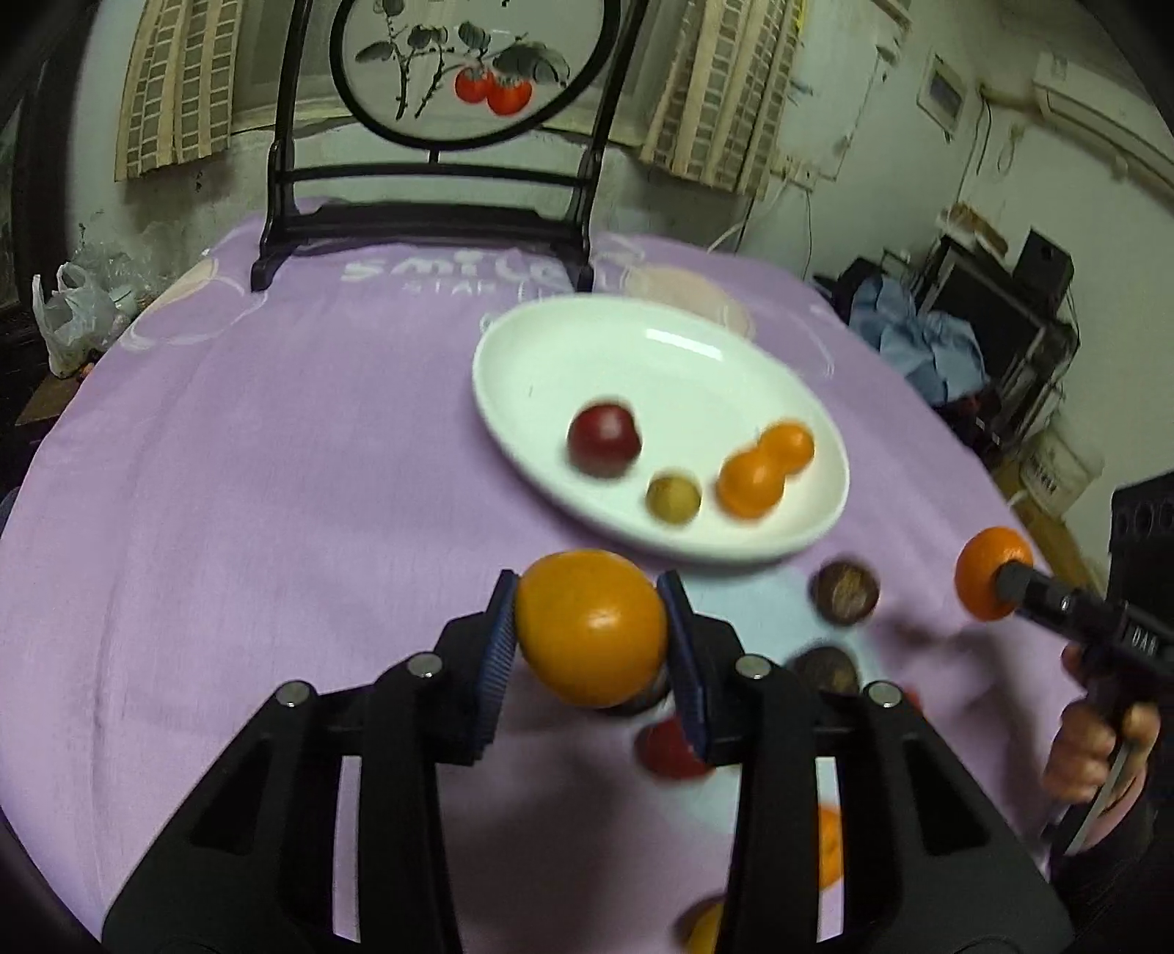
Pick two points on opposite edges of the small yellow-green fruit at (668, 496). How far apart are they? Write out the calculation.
Actual size ≈ 2.7 cm
Endpoints: (647, 490), (699, 507)
Size in the image = √((699 - 647)² + (507 - 490)²) = 55 px
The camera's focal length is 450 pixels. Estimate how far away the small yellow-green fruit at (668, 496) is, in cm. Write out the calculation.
Depth = focal length × actual size / size in the image = 450 × 2.7 / 55 = 22.1 cm
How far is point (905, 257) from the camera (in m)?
1.106
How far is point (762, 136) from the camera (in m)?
0.779
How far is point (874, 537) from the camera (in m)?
0.268
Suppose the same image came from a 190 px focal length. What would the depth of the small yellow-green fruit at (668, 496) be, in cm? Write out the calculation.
Depth = focal length × actual size / size in the image = 190 × 2.7 / 55 = 9.3 cm
